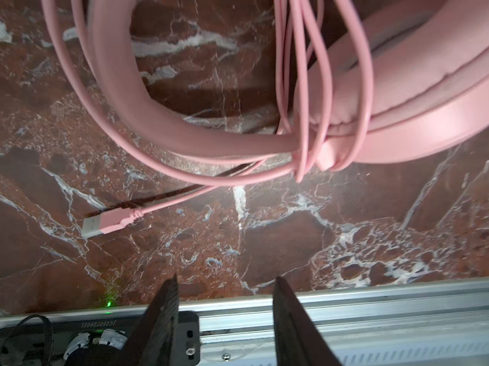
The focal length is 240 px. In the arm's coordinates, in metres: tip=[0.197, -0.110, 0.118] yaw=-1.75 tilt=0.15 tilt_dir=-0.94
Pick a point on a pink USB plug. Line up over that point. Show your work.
Pink USB plug: pixel (105, 221)
Going straight down, the gripper lands at: (204, 169)
Error right in the image ~ -0.082 m
Error up in the image ~ -0.036 m
Image right, in the arm's axes = (cos(yaw), sin(yaw)) = (cos(-1.75), sin(-1.75)) = (-0.178, -0.984)
Image up, in the arm's axes = (-sin(yaw), cos(yaw)) = (0.984, -0.178)
Move = error right * image right + error up * image up = -0.082 * (-0.178, -0.984) + (-0.036) * (0.984, -0.178) = (-0.021, 0.087) m
Target = tip + move = (0.197, -0.110) + (-0.021, 0.087) = (0.176, -0.023) m
Length of the move = sqrt((-0.021)**2 + 0.087**2) = 0.089 m
Lined up already (within 0.02 m)? 0.089 >= 0.02, so no
